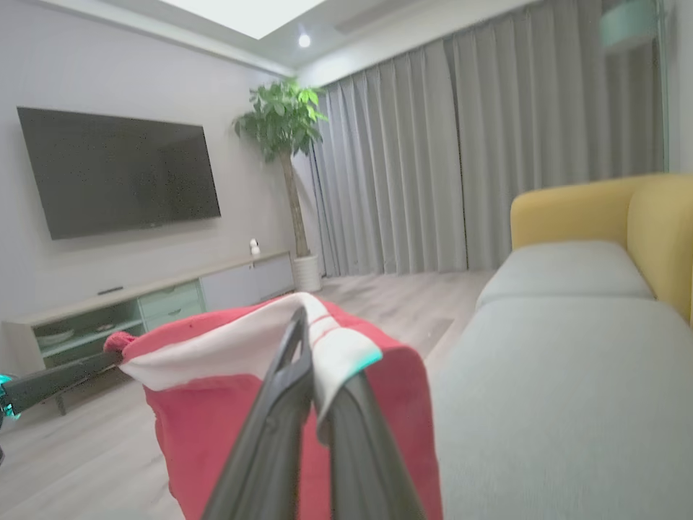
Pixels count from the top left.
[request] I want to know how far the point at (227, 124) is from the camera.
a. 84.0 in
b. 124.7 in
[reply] b
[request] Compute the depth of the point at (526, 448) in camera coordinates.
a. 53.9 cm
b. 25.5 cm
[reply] a
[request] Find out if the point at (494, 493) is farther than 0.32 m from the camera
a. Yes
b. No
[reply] a
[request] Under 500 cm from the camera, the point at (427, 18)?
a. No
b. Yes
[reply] b
